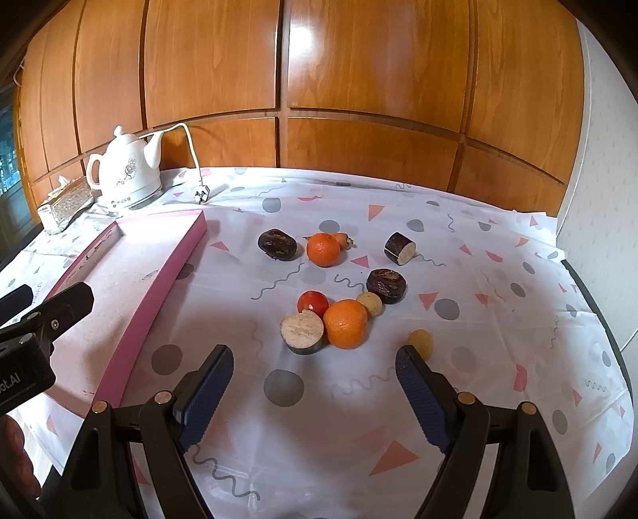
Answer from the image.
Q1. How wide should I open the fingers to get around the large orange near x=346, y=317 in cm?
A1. Something like 3.3 cm.

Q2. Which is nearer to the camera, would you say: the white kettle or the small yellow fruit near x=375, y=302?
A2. The small yellow fruit.

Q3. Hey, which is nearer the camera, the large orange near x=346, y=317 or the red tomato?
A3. It's the large orange.

